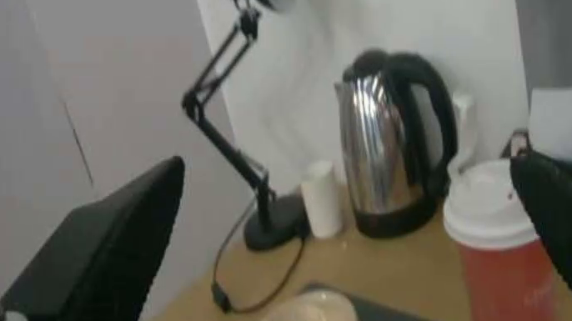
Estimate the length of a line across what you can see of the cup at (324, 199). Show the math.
True size ≈ 6.7 cm
Edge pixels: (304, 204), (339, 196)
Size in pixels = sqrt((339 - 304)^2 + (204 - 196)^2) = 36 px
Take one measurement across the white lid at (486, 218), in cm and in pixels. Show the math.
True size ≈ 7.4 cm
Edge pixels: (467, 169), (498, 249)
Size in pixels = sqrt((498 - 467)^2 + (249 - 169)^2) = 86 px
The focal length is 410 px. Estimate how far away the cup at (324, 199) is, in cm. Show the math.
Distance = focal length * true size / size in pixels = 410 * 6.7 / 36 = 76.3 cm
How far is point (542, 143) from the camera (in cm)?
55.7
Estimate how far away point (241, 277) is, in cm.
76.7
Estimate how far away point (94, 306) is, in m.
0.077
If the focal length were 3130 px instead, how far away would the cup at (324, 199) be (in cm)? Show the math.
Distance = focal length * true size / size in pixels = 3130 * 6.7 / 36 = 582.5 cm
